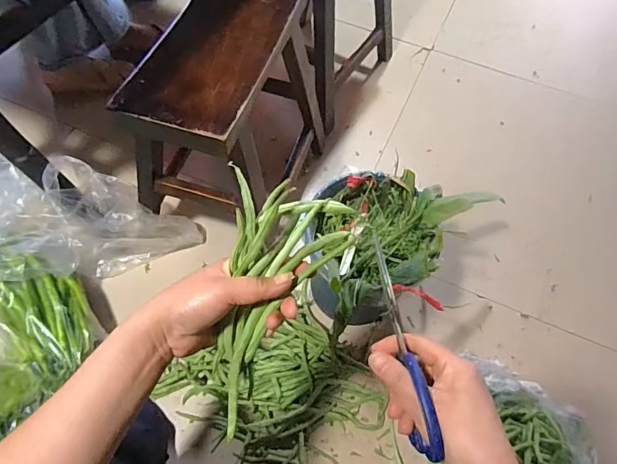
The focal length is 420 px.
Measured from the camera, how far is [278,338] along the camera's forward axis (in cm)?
82.5

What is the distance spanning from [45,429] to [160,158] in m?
0.567

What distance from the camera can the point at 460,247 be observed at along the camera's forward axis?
3.215ft

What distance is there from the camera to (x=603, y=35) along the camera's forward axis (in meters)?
1.315

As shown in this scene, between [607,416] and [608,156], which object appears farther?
[608,156]

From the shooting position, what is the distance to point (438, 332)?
893 mm

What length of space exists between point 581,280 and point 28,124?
146.6 cm

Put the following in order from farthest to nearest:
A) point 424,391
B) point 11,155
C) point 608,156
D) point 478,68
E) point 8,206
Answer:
point 478,68, point 608,156, point 8,206, point 11,155, point 424,391

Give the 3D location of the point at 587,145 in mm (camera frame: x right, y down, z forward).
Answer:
(743, -230, 1121)

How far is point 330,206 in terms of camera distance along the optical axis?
1.187ft

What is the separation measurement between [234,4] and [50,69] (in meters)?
0.665

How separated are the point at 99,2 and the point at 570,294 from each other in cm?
133.0

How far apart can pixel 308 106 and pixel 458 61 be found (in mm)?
622

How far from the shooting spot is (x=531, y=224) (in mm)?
1028

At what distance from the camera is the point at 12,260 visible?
83.7cm

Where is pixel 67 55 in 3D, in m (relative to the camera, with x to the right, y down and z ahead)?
(-0.630, -0.462, 1.102)

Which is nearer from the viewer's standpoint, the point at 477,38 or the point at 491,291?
the point at 491,291

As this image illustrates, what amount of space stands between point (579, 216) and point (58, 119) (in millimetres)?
1362

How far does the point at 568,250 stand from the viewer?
3.256 ft

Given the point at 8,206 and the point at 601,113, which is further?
the point at 601,113

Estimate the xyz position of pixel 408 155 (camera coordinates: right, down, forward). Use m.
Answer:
(0.266, -0.203, 1.121)

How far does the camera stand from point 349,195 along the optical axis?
0.784 m

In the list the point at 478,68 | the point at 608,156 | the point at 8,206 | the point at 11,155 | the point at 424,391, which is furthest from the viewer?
the point at 478,68
